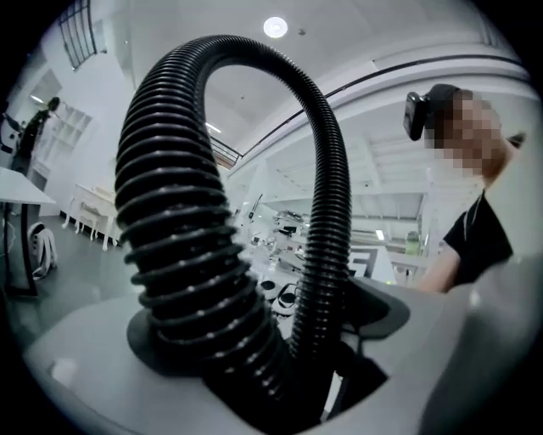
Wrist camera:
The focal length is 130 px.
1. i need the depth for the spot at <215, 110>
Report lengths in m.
4.74 metres.
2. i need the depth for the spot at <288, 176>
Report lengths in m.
3.11 metres.
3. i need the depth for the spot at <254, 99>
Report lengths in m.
3.83 metres.
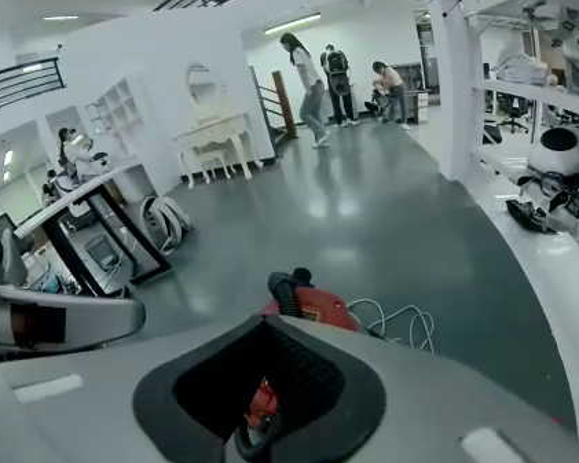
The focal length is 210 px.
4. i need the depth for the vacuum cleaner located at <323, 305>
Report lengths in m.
0.42 metres.
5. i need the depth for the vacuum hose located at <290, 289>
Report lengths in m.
0.41 metres.
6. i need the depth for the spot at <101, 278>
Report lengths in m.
1.41 metres.
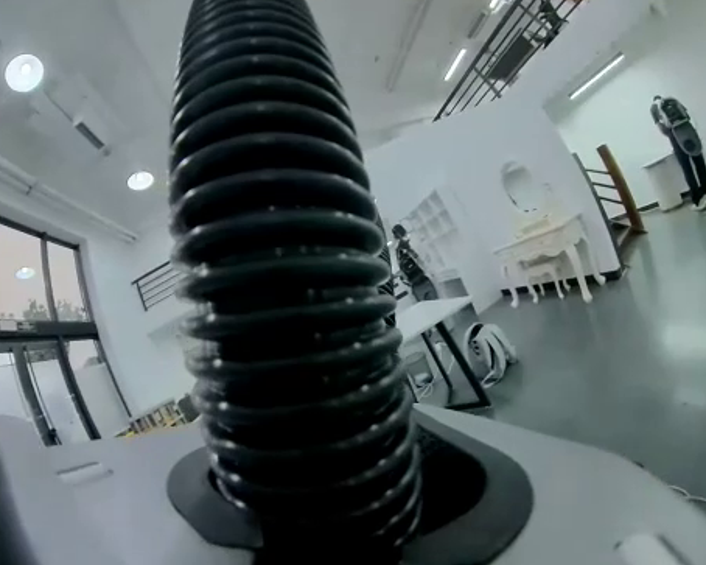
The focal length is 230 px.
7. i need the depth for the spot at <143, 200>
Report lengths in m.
4.27 metres.
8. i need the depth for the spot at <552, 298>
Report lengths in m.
2.23 metres.
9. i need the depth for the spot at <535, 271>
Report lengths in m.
2.28 metres.
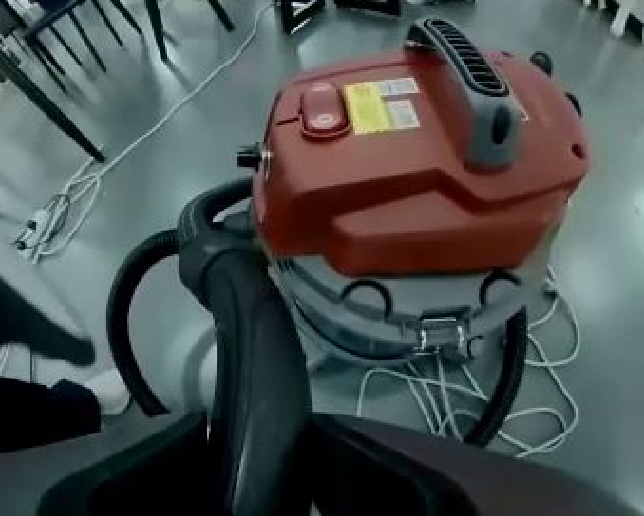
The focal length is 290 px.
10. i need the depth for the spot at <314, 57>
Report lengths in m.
0.97 metres.
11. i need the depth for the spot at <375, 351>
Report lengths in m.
0.46 metres.
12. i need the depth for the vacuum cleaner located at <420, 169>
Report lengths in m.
0.19 metres.
